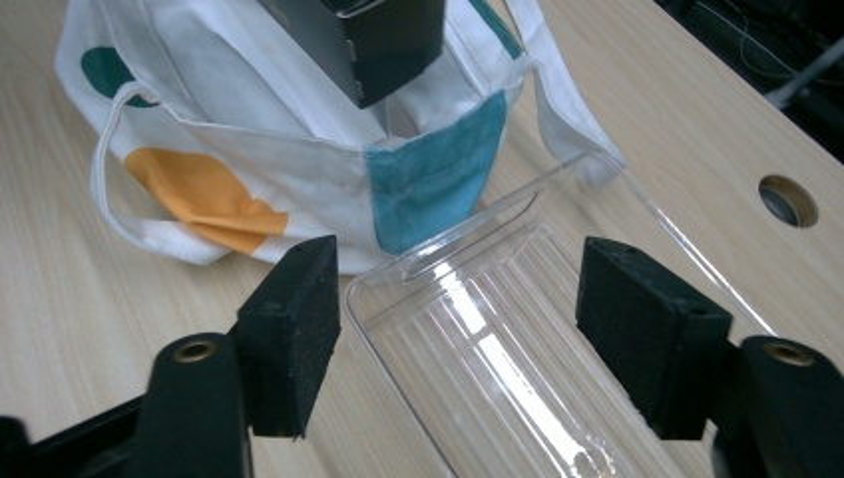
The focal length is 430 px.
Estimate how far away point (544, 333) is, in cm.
25.9
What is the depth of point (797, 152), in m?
0.37
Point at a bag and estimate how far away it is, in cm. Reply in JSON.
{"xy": [273, 166], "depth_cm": 20.2}
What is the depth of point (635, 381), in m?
0.08
